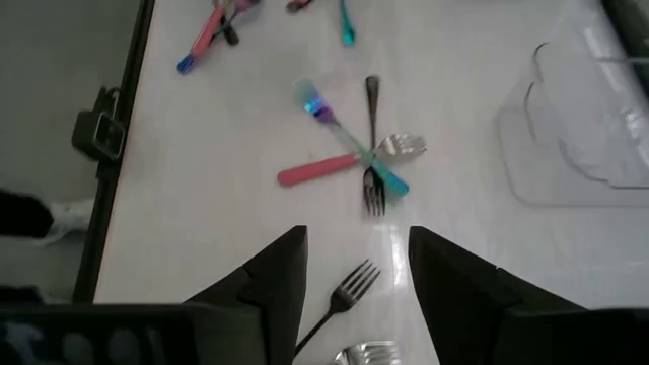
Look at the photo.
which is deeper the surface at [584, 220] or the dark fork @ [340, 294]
the surface at [584, 220]
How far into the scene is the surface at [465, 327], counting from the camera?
about 7.1 cm
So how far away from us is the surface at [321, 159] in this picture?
about 41.6 cm
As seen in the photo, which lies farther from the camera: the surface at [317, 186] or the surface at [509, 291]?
the surface at [317, 186]
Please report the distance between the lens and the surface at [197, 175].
about 40.1 cm
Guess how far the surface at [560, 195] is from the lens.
about 41.1 cm
